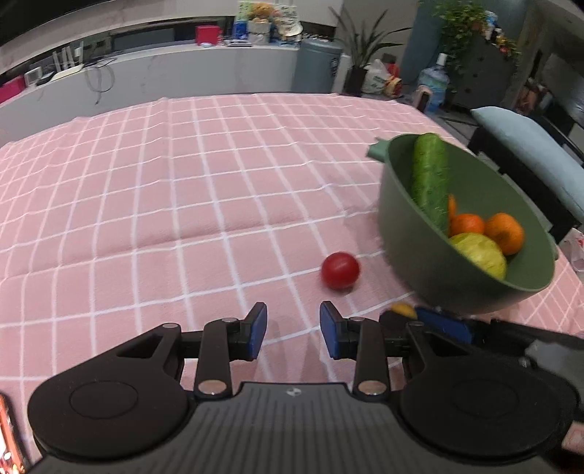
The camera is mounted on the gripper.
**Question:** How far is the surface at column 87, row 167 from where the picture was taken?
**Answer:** From where the picture was taken, the surface at column 87, row 167 is about 25.3 cm away.

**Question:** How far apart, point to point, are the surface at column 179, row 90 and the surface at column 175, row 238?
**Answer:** The Euclidean distance from the surface at column 179, row 90 to the surface at column 175, row 238 measures 147.6 cm.

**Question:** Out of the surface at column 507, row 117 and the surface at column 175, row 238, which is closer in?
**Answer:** Between the surface at column 175, row 238 and the surface at column 507, row 117, the nearer to the camera turns out to be the surface at column 175, row 238.

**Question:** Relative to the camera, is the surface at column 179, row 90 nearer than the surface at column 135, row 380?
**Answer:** no

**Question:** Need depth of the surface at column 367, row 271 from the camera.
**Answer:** The surface at column 367, row 271 has a depth from the camera of 22.4 cm.

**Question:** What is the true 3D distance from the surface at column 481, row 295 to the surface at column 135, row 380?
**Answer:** The segment joining the surface at column 481, row 295 and the surface at column 135, row 380 has a length of 19.6 cm.

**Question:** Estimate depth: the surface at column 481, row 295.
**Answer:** From the viewpoint of this photo, the surface at column 481, row 295 is 15.3 cm away.

